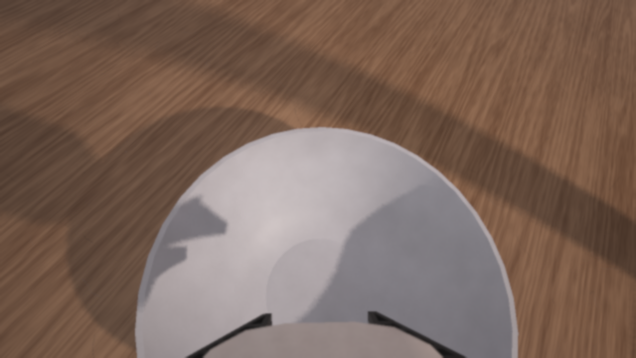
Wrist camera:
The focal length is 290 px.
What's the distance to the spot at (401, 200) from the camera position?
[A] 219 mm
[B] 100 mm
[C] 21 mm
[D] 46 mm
A
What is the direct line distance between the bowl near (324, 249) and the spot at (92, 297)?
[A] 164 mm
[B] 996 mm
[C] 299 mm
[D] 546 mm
A
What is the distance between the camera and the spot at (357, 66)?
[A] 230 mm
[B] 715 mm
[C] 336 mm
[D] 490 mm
C
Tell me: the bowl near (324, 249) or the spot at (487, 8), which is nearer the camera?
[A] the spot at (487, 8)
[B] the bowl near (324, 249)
B
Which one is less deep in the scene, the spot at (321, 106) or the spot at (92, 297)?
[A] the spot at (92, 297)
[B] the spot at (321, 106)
A
